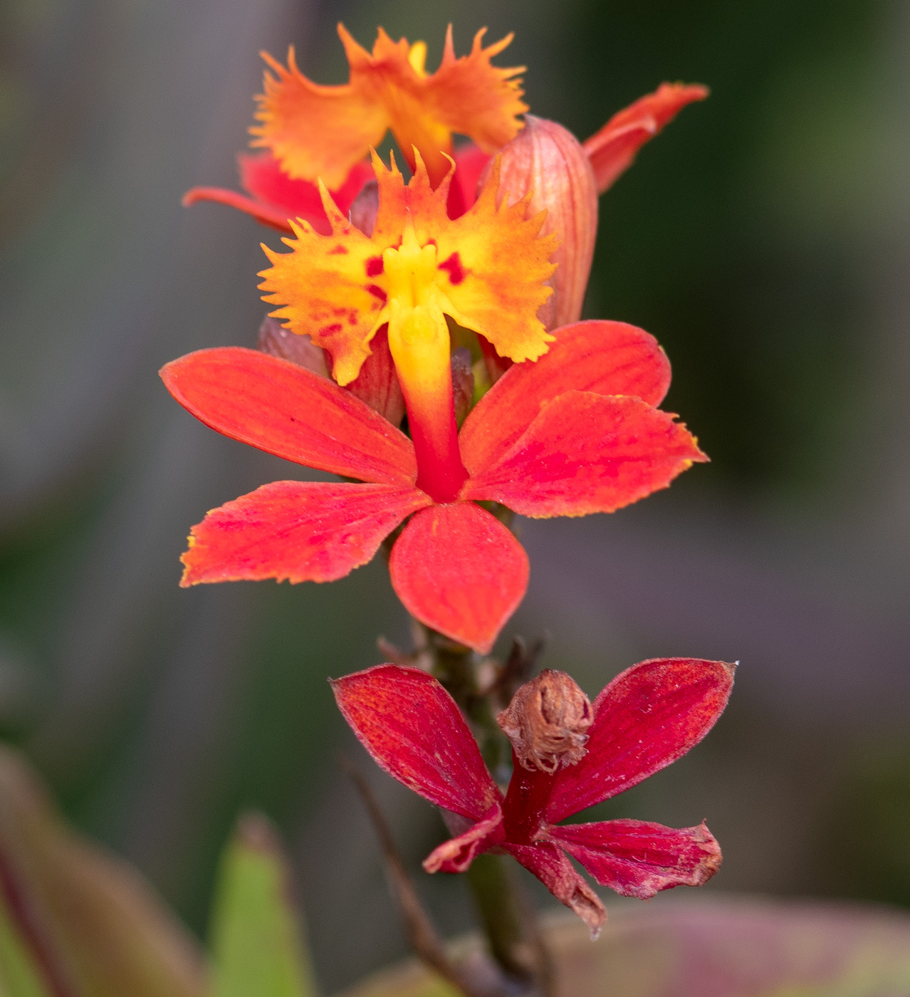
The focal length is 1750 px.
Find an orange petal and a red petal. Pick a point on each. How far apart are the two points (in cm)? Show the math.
Orange petal: at (388, 105), depth ≈ 11.5 cm
Red petal: at (290, 414), depth ≈ 10.4 cm
Offset across the image ≈ 2.1 cm
Depth offset = 11.5 − 10.4 = 1.1 cm
Straight-line distance = √(offset across the image² + depth offset²) = √(2.1² + 1.1²) = 2.4 cm
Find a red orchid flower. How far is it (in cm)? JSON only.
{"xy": [445, 536], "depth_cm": 9.9}
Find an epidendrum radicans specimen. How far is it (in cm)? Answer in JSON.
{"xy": [454, 438], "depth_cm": 10.5}
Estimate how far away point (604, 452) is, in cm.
9.7
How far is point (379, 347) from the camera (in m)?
0.108
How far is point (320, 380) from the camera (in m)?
0.106
